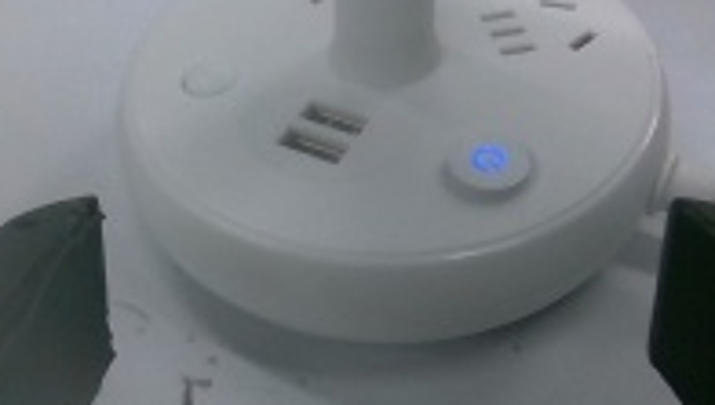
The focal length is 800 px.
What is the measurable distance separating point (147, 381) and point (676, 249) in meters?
0.100

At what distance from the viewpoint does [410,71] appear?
0.527ft

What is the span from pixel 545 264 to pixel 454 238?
1.8 centimetres

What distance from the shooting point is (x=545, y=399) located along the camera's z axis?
5.80 inches

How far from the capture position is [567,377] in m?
0.150

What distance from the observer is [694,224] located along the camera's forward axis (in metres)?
0.094

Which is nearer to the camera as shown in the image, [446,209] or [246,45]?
[446,209]

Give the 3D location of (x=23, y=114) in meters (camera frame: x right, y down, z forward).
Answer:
(-0.089, -0.023, 0.206)

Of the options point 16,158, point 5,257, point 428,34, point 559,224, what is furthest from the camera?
point 16,158

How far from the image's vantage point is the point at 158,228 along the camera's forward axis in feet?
0.504

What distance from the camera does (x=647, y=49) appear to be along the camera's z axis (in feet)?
0.555

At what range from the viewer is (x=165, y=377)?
15.2 centimetres

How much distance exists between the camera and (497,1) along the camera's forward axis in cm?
18.1

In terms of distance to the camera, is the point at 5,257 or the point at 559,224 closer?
the point at 5,257

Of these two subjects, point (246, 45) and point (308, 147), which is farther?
point (246, 45)

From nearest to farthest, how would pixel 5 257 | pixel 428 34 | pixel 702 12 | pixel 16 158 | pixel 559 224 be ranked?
pixel 5 257 → pixel 559 224 → pixel 428 34 → pixel 16 158 → pixel 702 12

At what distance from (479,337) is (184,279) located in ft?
0.206

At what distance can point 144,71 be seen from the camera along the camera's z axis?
0.555ft

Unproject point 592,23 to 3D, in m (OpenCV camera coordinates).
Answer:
(0.051, -0.039, 0.175)

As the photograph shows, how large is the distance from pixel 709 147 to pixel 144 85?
13.1 centimetres

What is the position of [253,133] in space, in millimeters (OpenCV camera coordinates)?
(-20, -14, 154)

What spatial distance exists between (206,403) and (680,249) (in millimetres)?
90

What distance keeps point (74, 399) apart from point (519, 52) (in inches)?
4.63
